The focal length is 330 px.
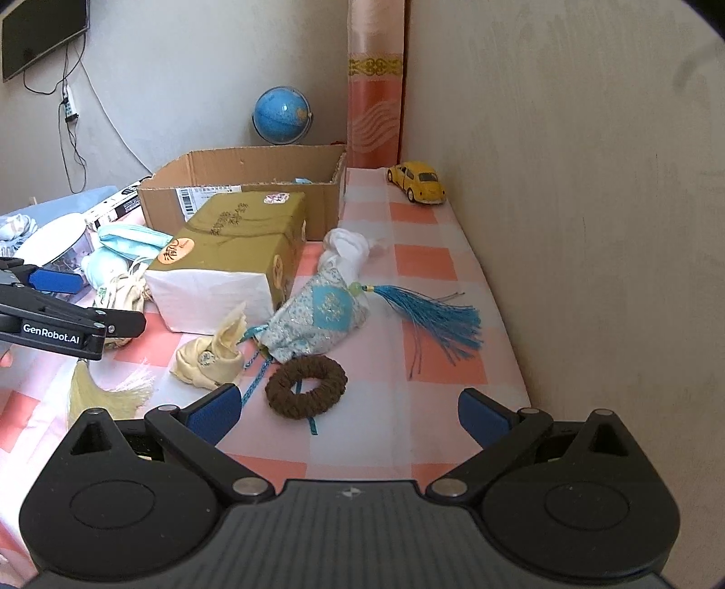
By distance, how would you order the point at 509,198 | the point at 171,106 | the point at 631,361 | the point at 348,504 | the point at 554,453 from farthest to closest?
the point at 171,106, the point at 509,198, the point at 631,361, the point at 554,453, the point at 348,504

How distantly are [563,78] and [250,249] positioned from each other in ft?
0.801

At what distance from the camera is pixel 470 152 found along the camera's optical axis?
34.2 cm

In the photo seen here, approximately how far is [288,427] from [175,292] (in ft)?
0.396

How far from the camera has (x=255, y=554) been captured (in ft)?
0.122

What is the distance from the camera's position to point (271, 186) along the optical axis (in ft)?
0.974

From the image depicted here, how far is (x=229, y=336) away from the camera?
0.627 ft

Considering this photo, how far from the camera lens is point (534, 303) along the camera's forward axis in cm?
21.7

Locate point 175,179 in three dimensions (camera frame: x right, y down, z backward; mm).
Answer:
(-232, -172, -377)

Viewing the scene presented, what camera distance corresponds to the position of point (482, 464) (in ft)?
0.207

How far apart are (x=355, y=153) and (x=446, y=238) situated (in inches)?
24.92

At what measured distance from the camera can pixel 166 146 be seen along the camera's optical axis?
3.899ft

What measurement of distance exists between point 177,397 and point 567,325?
9.88 inches

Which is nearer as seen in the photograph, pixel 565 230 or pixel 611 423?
pixel 611 423

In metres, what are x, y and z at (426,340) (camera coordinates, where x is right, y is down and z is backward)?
(0.053, 0.021, -0.236)

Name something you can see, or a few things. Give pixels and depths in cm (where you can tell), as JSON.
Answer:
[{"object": "yellow toy car", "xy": [417, 181], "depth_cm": 41.0}, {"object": "white cloth", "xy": [349, 247], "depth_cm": 26.8}, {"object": "brown braided ring", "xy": [306, 385]}, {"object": "globe", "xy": [281, 113], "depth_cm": 96.8}]

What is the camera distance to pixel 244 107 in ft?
3.658

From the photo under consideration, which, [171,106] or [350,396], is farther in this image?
[171,106]
